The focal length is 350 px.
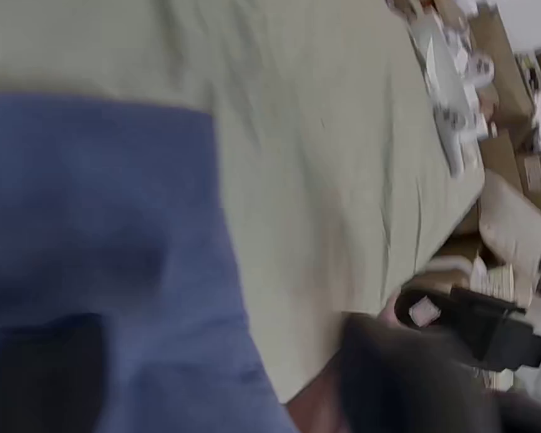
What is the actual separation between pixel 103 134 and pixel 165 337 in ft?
0.32

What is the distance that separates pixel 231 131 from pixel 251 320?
0.361 feet

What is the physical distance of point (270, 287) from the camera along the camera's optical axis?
21.2cm

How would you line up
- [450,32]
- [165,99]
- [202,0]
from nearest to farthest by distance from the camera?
[165,99] → [202,0] → [450,32]

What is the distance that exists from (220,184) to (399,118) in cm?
33.3

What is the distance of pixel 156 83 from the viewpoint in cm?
16.9

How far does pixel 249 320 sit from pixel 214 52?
163 millimetres

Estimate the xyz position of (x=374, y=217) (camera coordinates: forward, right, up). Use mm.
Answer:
(328, 98, -2)

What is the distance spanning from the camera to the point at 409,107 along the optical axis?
0.48m

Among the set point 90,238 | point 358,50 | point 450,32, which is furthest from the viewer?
point 450,32

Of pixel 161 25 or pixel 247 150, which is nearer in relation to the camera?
pixel 161 25

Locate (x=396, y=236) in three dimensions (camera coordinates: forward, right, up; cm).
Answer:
(36.0, 13.2, -2.3)

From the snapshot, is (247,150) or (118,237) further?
(247,150)

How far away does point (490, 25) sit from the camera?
1263 mm

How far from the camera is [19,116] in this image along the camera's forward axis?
0.367ft

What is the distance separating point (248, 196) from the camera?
208mm

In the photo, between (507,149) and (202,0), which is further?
(507,149)

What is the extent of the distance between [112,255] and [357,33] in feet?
1.30

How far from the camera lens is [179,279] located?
160mm

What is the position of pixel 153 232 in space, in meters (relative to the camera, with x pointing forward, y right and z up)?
(0.154, -0.052, -0.008)

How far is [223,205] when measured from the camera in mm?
192

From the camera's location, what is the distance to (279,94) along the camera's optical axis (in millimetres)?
247

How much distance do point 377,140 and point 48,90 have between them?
320mm
